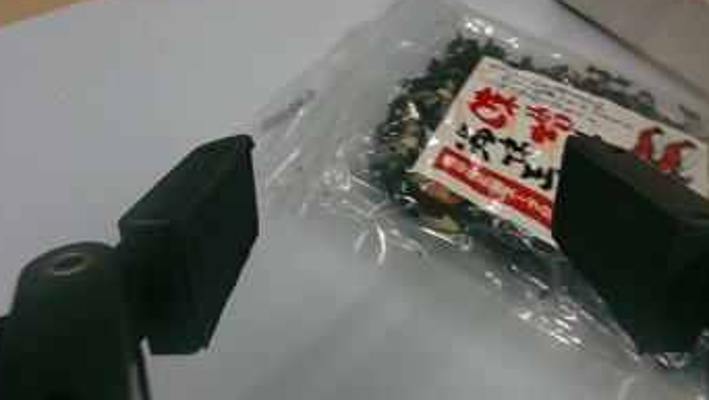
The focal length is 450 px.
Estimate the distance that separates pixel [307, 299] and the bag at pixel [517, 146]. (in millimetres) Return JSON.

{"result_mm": 113}

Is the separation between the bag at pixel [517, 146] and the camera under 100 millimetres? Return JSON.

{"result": false}

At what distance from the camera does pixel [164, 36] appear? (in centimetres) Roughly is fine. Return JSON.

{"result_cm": 25}

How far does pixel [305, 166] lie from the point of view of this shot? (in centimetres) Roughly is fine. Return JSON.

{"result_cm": 20}

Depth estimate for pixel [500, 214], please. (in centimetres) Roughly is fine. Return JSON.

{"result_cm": 18}

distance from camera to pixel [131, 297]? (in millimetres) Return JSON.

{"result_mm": 69}

